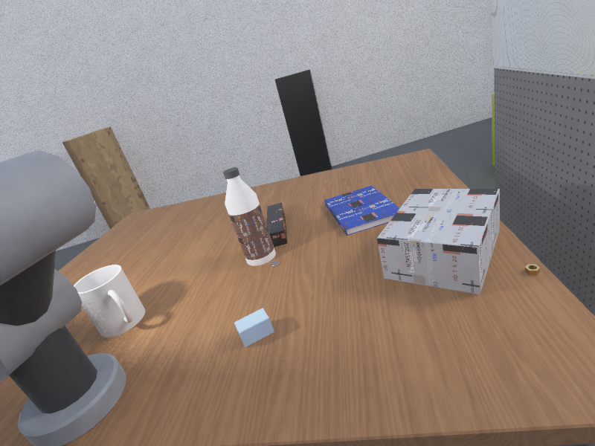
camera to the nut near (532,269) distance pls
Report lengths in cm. 49.8 centimetres.
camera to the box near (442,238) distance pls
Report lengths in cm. 49.5 centimetres.
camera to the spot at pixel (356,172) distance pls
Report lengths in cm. 109.9 centimetres.
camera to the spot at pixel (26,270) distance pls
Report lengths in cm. 34.6 centimetres.
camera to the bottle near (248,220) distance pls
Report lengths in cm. 68.2 centimetres.
